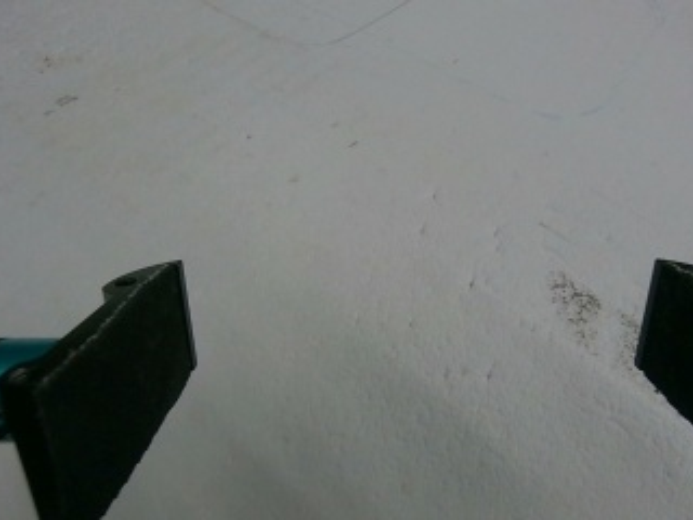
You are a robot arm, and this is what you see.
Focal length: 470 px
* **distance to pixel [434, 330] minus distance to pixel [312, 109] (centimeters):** -6.3
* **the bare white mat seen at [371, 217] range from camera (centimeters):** 17.9
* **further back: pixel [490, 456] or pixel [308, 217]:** pixel [308, 217]
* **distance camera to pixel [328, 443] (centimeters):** 13.0
